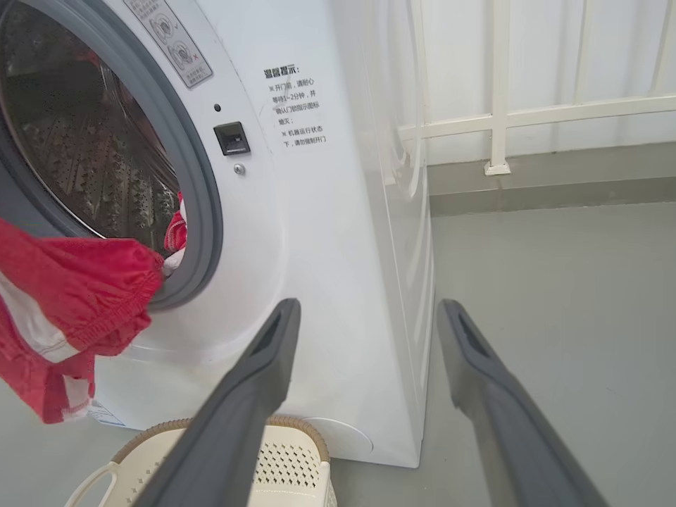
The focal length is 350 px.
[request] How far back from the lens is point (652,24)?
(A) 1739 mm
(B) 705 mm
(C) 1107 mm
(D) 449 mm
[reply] B
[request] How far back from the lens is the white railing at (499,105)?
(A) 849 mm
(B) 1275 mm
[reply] A
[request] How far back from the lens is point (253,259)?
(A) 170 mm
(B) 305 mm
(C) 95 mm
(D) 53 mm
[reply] B
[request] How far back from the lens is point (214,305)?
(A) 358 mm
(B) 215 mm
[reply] A
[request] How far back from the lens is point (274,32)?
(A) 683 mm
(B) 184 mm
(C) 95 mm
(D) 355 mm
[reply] B
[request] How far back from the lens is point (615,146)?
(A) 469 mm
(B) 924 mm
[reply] B
